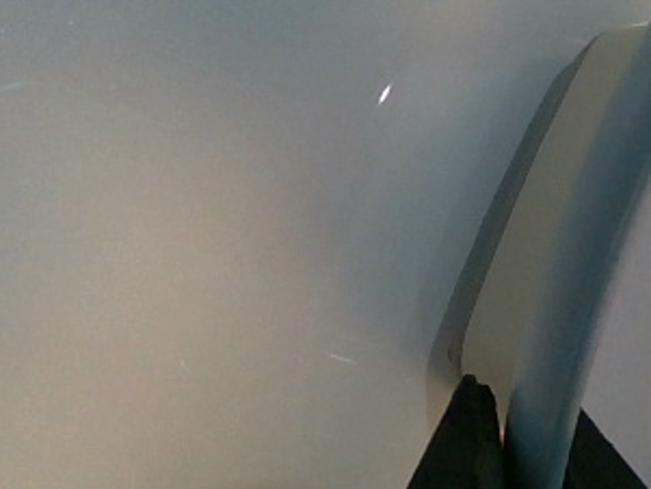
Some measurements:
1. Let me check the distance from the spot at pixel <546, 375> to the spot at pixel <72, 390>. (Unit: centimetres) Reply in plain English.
The distance of the spot at pixel <546, 375> from the spot at pixel <72, 390> is about 32.1 cm.
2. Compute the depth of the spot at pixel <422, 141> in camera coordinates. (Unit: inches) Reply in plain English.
Looking through the camera, the spot at pixel <422, 141> is about 17.6 in away.
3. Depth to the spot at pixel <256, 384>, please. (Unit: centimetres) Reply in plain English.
The spot at pixel <256, 384> lies at roughly 41.0 cm from the camera.
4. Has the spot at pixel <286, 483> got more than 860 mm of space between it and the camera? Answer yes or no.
No
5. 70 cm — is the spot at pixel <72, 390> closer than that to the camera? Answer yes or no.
Yes
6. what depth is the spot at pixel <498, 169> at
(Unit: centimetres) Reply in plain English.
The estimated depth of the spot at pixel <498, 169> from the camera is 47.0 cm.
